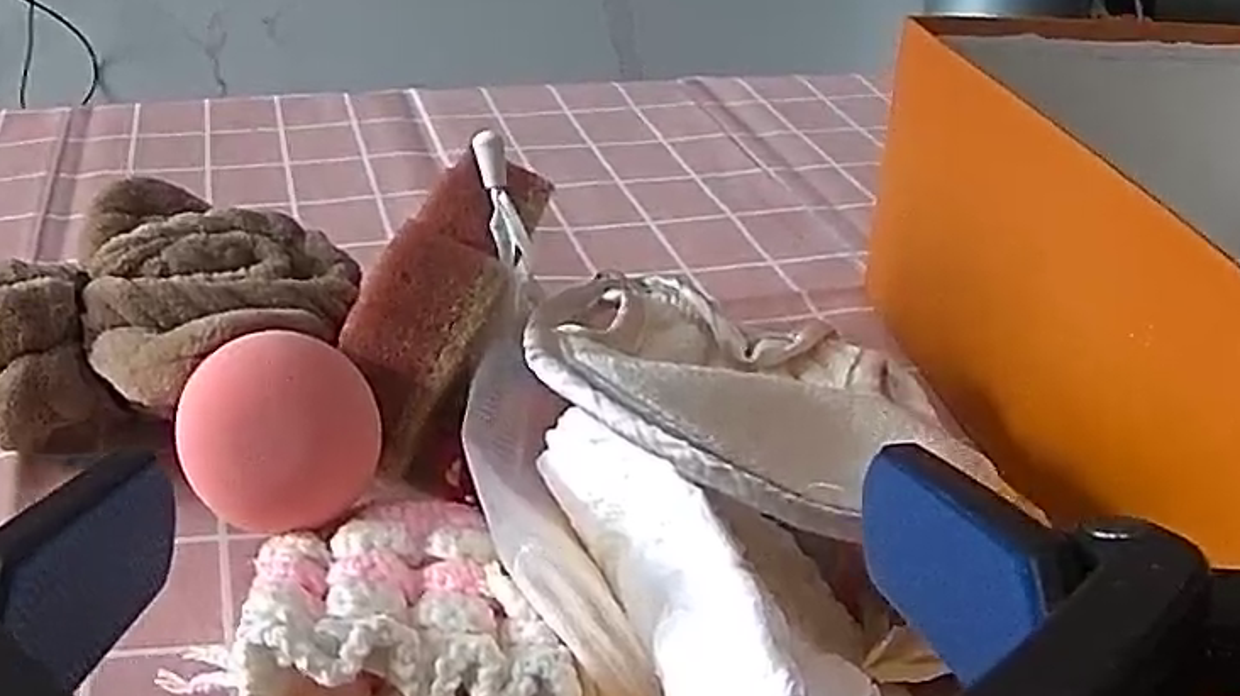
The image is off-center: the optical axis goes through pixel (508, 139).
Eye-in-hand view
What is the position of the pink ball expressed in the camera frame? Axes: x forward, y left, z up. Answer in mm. 304, 58, -61
